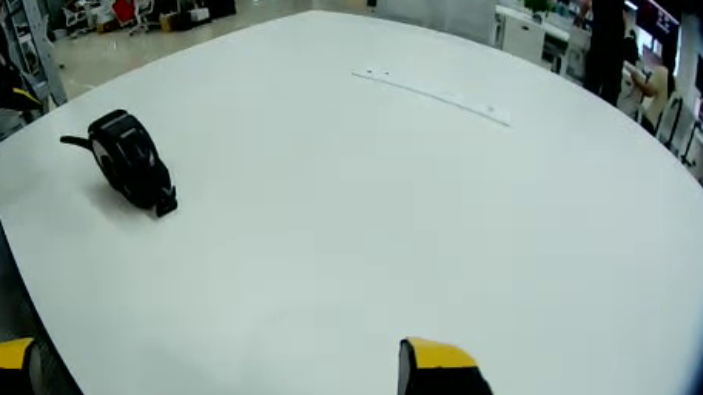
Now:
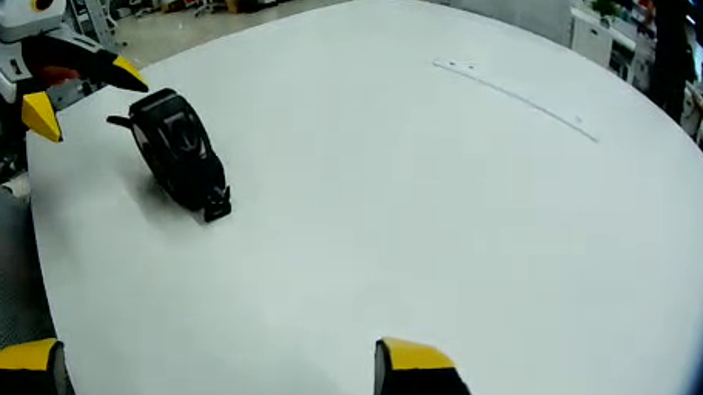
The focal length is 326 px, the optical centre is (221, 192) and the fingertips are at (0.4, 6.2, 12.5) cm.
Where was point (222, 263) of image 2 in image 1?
[176, 258]
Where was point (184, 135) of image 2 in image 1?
[137, 146]
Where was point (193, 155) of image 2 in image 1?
[144, 162]
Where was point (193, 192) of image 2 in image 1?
[147, 195]
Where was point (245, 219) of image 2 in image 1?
[194, 219]
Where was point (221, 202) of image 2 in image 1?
[169, 200]
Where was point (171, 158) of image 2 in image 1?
[127, 166]
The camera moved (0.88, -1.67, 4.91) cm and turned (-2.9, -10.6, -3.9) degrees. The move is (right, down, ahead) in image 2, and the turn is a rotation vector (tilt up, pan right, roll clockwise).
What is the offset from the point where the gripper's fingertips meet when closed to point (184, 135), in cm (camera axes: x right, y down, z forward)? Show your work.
Match in image 1: (137, 146)
Lens distortion: too large to triangulate
Depth ≈ 23.3 cm
Right of the camera = (x - centre x) · depth / focal length = (184 - 221) · 23.3 / 326 = -2.6 cm
Down from the camera = (y - centre y) · depth / focal length = (135 - 192) · 23.3 / 326 = -4.1 cm
From the fingertips = (right, down, depth) - fingertips = (-2.6, -4.1, 23.3) - (0.4, 6.2, 12.5) = (-3.0, -10.3, 10.8) cm
Between the fingers? no
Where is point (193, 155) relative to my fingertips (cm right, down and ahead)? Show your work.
Match in image 1: (144, 162)
Lens distortion: too large to triangulate
Depth ≈ 23.6 cm
Right of the camera = (x - centre x) · depth / focal length = (193 - 221) · 23.6 / 326 = -2.0 cm
Down from the camera = (y - centre y) · depth / focal length = (155 - 192) · 23.6 / 326 = -2.7 cm
From the fingertips = (right, down, depth) - fingertips = (-2.0, -2.7, 23.6) - (0.4, 6.2, 12.5) = (-2.4, -8.9, 11.1) cm
Between the fingers? no
